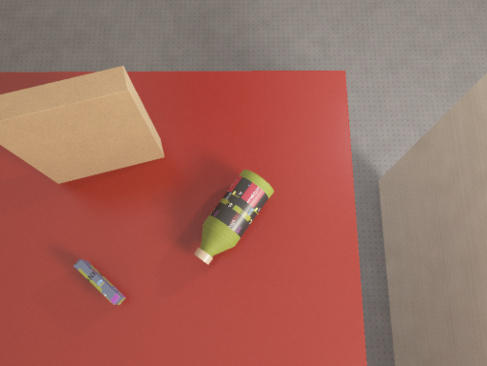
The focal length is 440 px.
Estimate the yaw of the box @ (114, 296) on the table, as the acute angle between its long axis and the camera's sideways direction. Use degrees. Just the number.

41

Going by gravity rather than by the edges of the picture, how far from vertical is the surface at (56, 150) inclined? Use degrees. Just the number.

0

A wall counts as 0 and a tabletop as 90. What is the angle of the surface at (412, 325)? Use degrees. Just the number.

0

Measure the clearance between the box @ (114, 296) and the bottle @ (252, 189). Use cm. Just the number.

13.4

